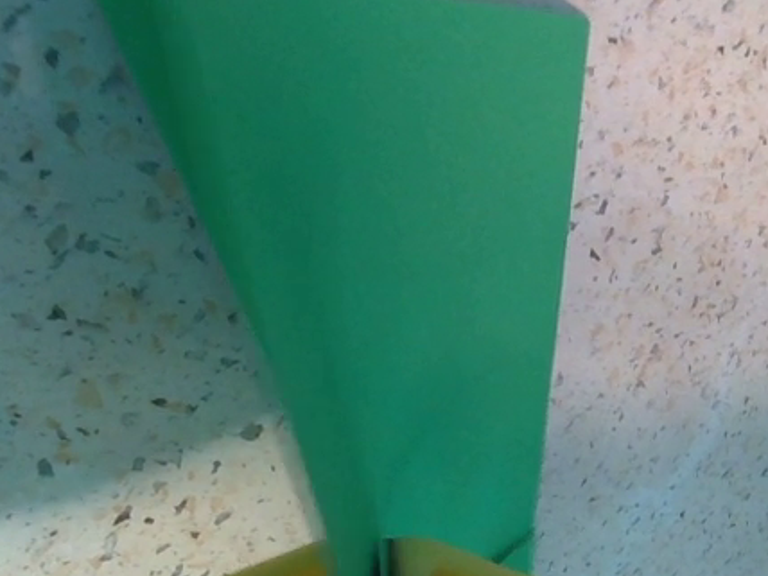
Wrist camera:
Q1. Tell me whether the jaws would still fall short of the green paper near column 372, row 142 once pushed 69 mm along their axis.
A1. no

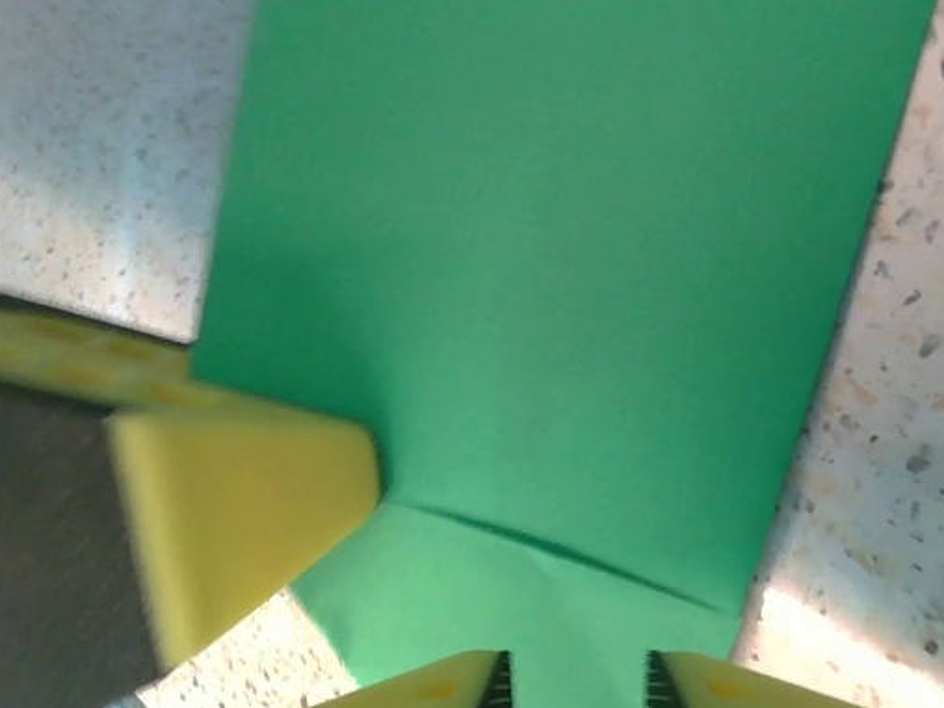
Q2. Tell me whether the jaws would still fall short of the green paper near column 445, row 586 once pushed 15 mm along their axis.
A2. yes

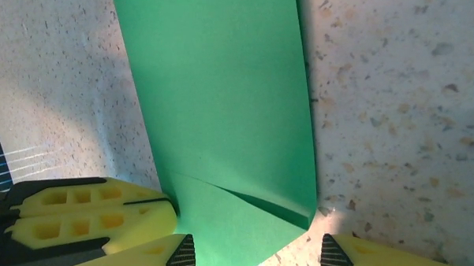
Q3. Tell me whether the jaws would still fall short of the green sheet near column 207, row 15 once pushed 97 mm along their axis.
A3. no

